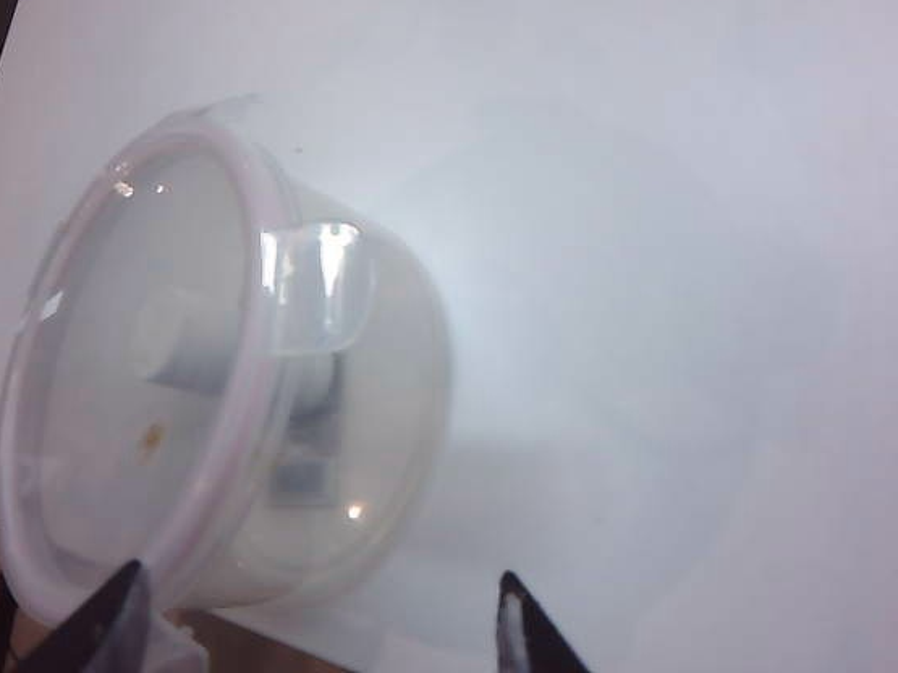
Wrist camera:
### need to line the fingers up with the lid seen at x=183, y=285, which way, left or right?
left

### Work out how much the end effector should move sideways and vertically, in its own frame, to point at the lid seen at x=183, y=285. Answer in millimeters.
left by 62, down by 46

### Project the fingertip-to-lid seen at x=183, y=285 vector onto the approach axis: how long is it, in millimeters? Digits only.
143

